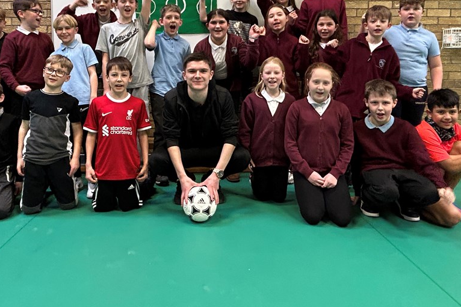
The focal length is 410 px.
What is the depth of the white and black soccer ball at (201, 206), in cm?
299.4
